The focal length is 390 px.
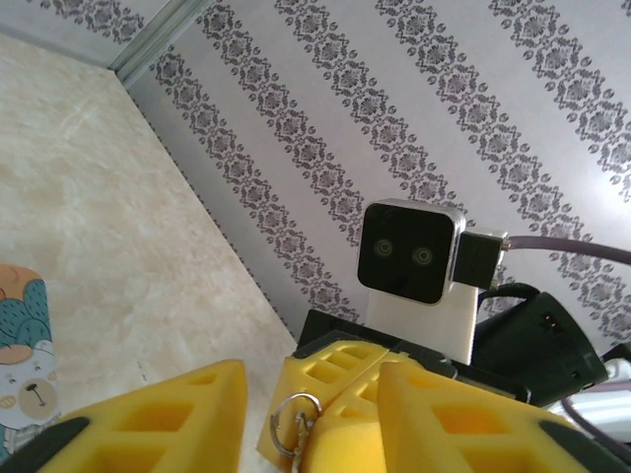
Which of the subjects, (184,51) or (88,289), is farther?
(184,51)

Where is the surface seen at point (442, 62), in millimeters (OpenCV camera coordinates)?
(220, -293, 636)

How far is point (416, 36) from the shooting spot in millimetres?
639

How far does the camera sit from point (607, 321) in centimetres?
63.9

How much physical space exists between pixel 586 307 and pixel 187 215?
68.5 centimetres

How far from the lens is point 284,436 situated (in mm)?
108

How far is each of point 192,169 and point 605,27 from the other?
2.388 ft

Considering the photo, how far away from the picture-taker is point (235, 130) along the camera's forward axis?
74.6 cm

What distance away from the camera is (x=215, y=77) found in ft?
2.425

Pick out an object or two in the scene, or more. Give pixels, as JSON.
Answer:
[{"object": "wire ring", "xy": [293, 419]}]

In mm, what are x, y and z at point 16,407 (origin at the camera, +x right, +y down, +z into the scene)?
(-171, 98, 224)

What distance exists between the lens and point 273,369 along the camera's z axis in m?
0.597

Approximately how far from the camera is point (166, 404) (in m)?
0.071

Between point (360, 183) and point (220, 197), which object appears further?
point (220, 197)

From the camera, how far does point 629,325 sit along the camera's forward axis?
632 mm

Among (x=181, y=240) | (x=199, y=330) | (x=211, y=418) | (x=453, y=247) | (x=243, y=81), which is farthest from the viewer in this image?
(x=243, y=81)

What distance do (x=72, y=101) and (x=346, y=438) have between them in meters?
0.636

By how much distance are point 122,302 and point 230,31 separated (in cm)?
54.5
